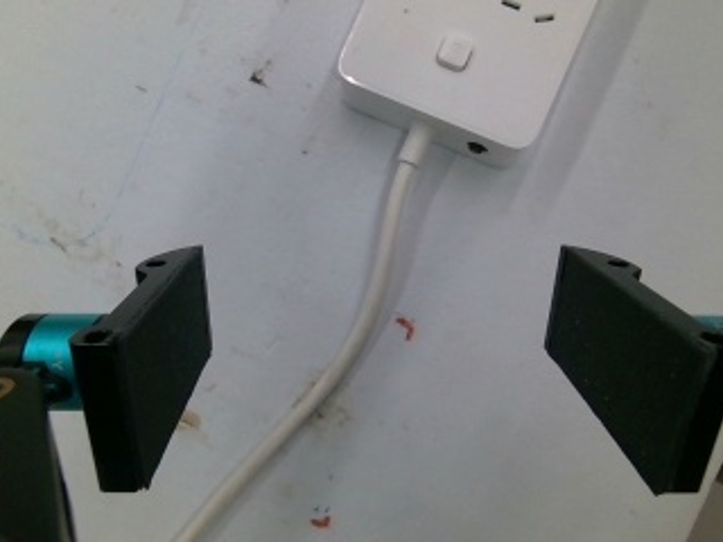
Seen from the camera, the power strip @ <468, 68> lies at a depth of 19.7 cm.
The distance between the lens and the spot at pixel <218, 245> is 22.9 cm.
The spot at pixel <486, 71> lies at roughly 19.7 cm from the camera.
Out of the spot at pixel <16, 495> and the spot at pixel <687, 396>, the one further from the camera is the spot at pixel <687, 396>.
Looking through the camera, the spot at pixel <611, 177> is about 22.2 cm away.
The actual distance between the power strip @ <468, 68> and the spot at pixel <486, 71> is close to 0.7 cm.
From the spot at pixel <389, 407> to the spot at pixel <218, 245> it is 11.0 cm.
